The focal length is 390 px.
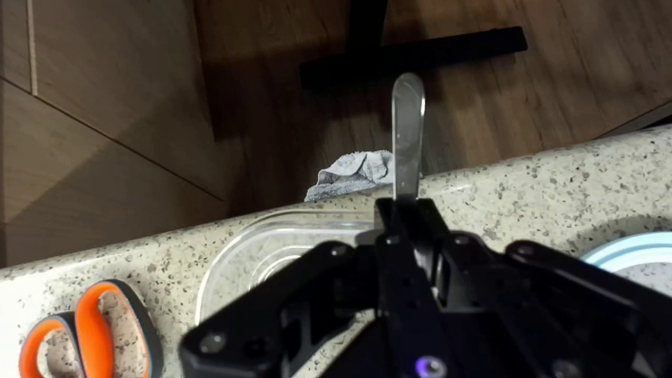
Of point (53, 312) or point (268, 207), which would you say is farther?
point (268, 207)

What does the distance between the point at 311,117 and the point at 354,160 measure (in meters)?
0.804

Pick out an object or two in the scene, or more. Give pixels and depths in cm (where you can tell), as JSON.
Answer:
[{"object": "clear plastic container", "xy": [230, 249]}, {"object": "fork", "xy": [408, 136], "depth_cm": 15.2}]

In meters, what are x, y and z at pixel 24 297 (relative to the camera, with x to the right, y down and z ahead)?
(-0.194, 0.067, 0.239)

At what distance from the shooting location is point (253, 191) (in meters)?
1.085

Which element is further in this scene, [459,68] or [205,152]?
[459,68]

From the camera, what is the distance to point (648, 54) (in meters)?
1.191

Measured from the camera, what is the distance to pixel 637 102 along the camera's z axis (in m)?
1.157

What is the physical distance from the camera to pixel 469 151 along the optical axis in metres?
1.134

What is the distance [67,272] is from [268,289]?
208 mm

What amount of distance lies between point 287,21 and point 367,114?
385 millimetres

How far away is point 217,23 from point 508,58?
90.2 cm

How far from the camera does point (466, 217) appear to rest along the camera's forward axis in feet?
0.807

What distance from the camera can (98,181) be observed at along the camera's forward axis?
1.510 ft

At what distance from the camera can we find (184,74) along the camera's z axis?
3.017 feet

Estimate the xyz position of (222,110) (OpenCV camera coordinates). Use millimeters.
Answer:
(-338, -232, 1126)

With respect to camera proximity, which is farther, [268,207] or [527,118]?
[527,118]

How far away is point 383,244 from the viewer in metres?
0.125
